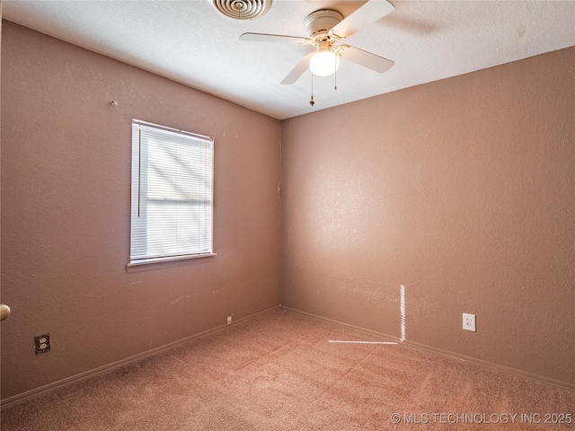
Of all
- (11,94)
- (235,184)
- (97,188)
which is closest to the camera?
(11,94)

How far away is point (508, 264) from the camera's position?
2.46 meters

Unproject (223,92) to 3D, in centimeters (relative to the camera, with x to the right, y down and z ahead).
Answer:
(-62, -119, 312)

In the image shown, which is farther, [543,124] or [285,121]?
[285,121]

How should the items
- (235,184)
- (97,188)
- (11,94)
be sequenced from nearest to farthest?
(11,94) → (97,188) → (235,184)

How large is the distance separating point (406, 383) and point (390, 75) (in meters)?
2.42

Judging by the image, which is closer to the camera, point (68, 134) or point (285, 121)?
point (68, 134)

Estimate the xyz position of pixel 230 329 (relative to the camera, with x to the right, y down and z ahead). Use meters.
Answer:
(-0.58, 1.16, 3.28)

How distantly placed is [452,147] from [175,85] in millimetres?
2456

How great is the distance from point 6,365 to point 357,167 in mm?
3120

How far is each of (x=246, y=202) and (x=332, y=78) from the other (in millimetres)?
1529

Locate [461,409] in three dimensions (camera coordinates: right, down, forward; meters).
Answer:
(1.09, 1.21, 2.02)

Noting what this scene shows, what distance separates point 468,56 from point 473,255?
1.53 meters

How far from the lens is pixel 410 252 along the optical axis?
2.95m

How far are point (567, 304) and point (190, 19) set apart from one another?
3.15 m

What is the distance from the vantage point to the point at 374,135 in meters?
3.18

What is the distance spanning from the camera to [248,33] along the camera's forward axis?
1.79 meters

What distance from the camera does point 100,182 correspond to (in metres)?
2.40

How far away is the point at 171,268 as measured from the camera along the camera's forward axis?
111 inches

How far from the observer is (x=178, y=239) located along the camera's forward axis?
290cm

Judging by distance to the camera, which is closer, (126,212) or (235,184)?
(126,212)

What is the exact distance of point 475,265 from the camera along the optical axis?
261 centimetres

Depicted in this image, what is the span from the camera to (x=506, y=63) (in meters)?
2.47
